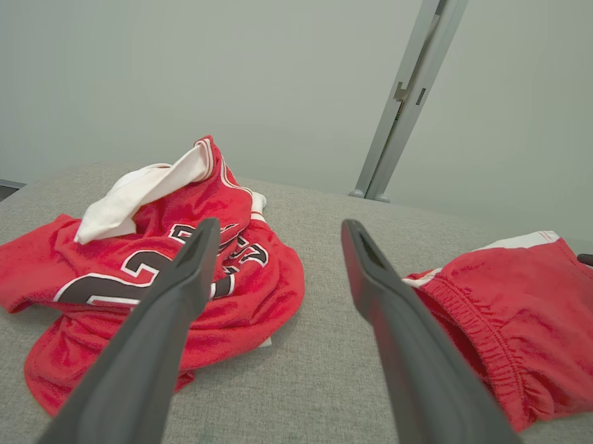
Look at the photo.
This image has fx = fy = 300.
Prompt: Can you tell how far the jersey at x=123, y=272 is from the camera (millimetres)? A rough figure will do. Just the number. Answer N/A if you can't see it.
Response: 194

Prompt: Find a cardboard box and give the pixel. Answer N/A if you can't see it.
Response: N/A

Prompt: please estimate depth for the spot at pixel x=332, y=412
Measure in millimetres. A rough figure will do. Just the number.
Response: 196

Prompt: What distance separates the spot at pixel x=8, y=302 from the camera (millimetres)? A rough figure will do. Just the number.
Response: 175

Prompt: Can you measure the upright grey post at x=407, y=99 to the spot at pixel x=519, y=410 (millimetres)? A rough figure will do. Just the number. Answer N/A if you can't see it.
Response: 616

